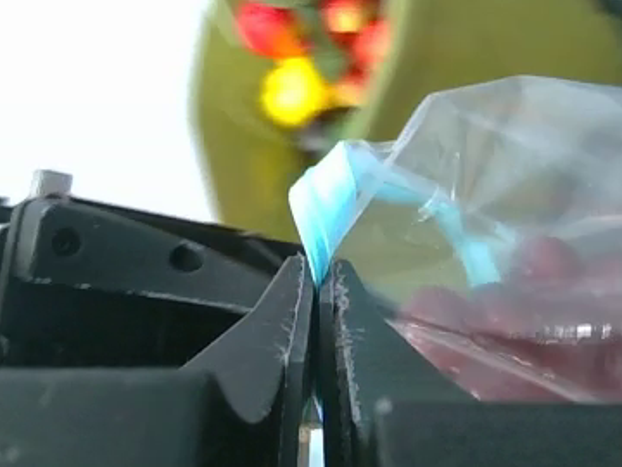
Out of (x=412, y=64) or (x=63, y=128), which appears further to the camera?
(x=63, y=128)

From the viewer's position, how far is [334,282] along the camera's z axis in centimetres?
12.0

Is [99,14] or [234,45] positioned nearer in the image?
[234,45]

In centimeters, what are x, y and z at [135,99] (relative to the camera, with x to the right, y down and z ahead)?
(-20.1, -15.4, 77.4)

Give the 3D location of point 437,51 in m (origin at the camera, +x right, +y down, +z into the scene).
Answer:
(0.058, -0.084, 0.304)

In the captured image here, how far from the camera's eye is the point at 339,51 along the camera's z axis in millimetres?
575

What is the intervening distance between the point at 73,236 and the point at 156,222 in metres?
0.026

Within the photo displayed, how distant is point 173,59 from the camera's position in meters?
0.767

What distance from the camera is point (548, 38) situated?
1.109 feet

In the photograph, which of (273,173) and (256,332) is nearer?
(256,332)

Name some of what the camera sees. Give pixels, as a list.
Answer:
- zipper (342, 192)

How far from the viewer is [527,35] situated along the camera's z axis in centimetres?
33.0

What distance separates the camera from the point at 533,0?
0.334 m

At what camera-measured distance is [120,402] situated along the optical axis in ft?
0.112

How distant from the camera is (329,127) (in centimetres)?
58.8

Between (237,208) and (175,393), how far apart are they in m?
0.512

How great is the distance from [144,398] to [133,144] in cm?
79.6
